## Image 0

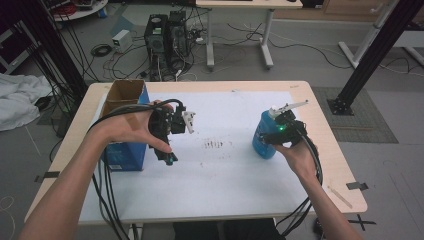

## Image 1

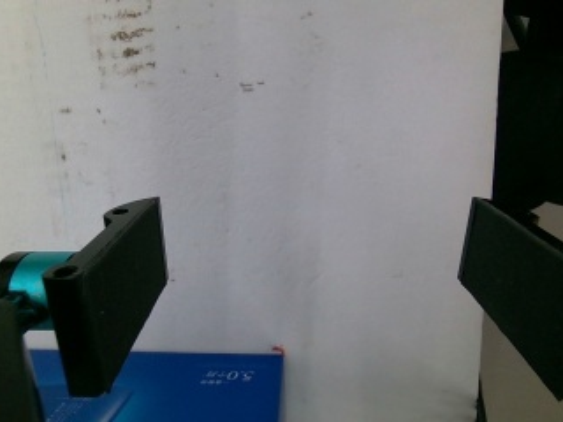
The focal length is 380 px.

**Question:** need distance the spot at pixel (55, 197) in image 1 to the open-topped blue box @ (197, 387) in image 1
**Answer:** 0.166 meters

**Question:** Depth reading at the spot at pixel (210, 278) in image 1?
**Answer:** 0.277 meters

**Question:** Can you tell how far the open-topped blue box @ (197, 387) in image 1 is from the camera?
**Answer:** 0.245 meters

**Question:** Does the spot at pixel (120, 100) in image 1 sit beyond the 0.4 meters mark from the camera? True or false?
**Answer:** False

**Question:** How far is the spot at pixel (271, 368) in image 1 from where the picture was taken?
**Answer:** 0.265 meters

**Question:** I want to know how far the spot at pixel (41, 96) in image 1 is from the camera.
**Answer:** 0.261 meters

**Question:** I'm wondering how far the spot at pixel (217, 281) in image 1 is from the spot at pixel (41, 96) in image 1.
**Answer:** 0.178 meters

